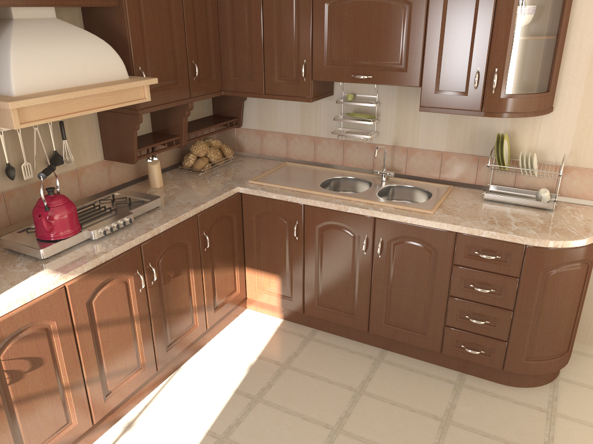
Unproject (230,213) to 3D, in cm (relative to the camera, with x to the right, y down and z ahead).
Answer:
(-37, -5, 289)

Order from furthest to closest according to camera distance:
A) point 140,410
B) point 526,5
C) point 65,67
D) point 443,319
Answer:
point 443,319, point 140,410, point 526,5, point 65,67

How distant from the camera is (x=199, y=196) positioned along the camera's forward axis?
278 centimetres

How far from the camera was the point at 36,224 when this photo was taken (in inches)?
83.2

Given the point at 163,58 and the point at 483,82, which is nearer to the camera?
the point at 483,82

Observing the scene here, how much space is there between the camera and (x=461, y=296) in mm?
2523

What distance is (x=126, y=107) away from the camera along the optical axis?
2579mm

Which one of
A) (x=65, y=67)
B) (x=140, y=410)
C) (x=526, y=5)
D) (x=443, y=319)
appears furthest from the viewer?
(x=443, y=319)

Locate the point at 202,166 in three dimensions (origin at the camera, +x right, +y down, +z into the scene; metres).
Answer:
(-0.57, -0.34, 3.14)

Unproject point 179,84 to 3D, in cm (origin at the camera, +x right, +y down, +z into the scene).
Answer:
(-63, -74, 278)

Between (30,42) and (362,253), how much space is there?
5.82ft

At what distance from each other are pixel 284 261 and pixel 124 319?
1.00 metres

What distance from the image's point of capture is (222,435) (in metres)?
2.31

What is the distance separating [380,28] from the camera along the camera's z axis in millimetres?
2554

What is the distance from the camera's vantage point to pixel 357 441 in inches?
89.7

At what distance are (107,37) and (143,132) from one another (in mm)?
649

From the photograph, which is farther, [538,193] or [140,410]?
[538,193]

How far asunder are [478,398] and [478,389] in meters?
0.06

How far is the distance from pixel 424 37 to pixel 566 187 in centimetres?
108

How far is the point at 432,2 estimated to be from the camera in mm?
2400

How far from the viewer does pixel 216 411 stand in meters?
2.45

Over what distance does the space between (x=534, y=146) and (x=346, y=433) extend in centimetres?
173

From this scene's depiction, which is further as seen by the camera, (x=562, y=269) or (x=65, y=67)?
(x=562, y=269)
